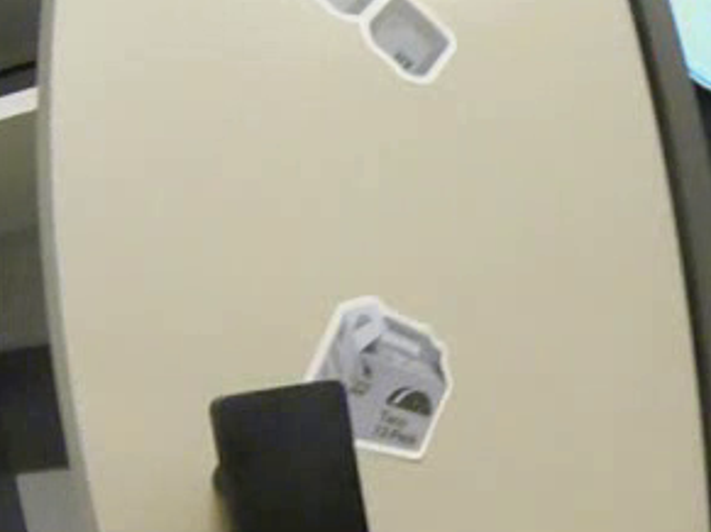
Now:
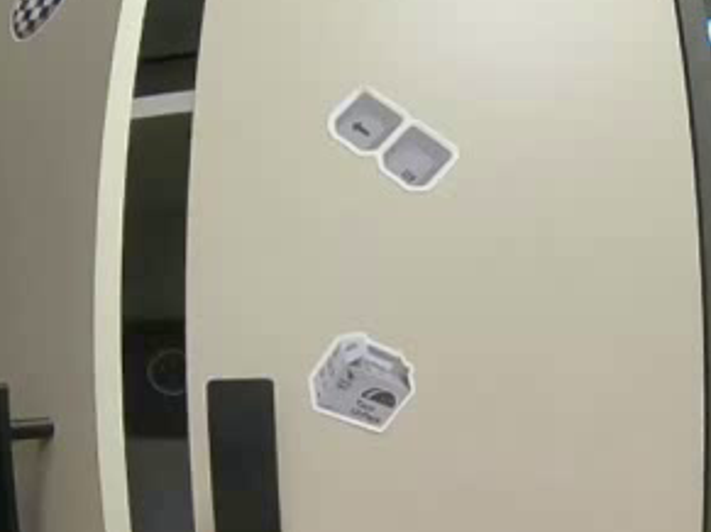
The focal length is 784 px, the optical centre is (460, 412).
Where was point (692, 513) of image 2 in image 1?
[695, 473]
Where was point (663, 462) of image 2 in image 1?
[666, 427]
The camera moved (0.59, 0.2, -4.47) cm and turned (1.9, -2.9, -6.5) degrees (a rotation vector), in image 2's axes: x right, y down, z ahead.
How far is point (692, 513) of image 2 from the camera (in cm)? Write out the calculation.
In image 1: (695, 473)
Lens distortion: too large to triangulate
Depth by eye ≈ 38.5 cm
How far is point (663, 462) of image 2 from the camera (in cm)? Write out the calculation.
In image 1: (666, 427)
Lens distortion: too large to triangulate
Depth by eye ≈ 38.3 cm
